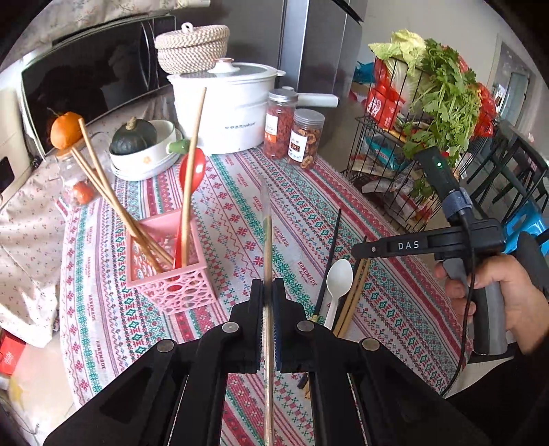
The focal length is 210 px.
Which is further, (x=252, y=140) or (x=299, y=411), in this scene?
(x=252, y=140)

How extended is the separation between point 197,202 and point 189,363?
32.5 centimetres

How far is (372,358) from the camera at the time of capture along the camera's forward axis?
5.4cm

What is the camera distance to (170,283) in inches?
7.05

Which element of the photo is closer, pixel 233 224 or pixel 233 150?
pixel 233 224

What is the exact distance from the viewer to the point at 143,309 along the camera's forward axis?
232 mm

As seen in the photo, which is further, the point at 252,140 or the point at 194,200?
the point at 252,140

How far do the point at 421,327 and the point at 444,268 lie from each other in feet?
0.513

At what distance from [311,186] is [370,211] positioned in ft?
0.412

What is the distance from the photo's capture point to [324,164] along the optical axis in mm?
457

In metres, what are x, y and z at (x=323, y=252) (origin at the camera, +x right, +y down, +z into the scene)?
(0.084, 0.032, 0.311)

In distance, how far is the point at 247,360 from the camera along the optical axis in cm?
6.4

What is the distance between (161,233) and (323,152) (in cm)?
107.0

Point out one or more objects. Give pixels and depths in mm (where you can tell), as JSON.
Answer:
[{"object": "pale wooden chopstick", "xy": [266, 233]}, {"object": "squash", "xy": [140, 147], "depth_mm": 333}, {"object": "white pot", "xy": [230, 109], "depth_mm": 350}, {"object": "red spoon", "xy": [199, 168], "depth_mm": 204}, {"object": "pink lattice holder", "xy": [171, 274], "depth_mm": 164}]

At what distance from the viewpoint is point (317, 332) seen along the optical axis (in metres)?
0.074

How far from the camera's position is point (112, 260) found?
266 millimetres

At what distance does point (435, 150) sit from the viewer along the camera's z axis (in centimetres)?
14.5

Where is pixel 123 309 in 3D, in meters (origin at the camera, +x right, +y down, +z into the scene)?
(-0.201, 0.108, 0.227)
